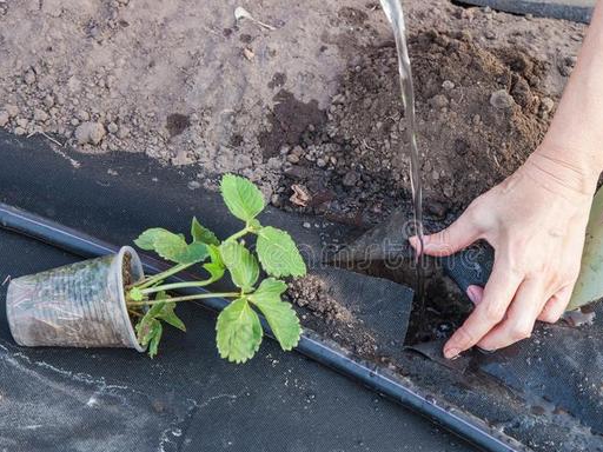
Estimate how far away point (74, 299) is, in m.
0.882
